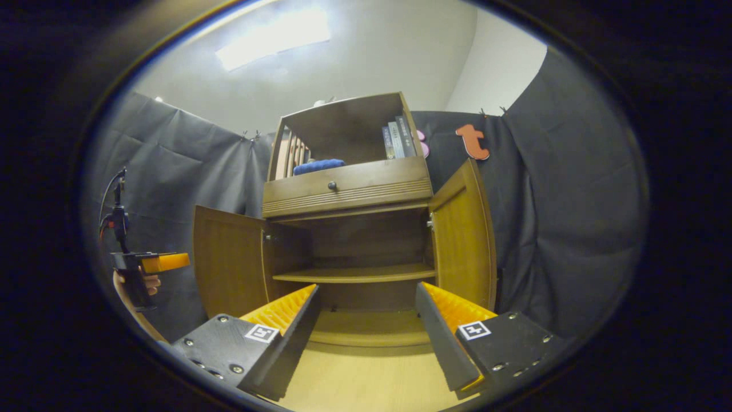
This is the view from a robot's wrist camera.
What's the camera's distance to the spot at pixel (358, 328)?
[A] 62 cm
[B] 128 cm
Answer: A
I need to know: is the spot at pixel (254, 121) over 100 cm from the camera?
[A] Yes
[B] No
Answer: A
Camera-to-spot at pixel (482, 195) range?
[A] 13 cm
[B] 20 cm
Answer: B
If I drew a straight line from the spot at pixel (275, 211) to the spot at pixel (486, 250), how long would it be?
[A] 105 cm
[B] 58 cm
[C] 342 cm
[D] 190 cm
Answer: B
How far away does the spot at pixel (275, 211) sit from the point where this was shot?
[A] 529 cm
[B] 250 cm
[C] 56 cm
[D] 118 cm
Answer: C
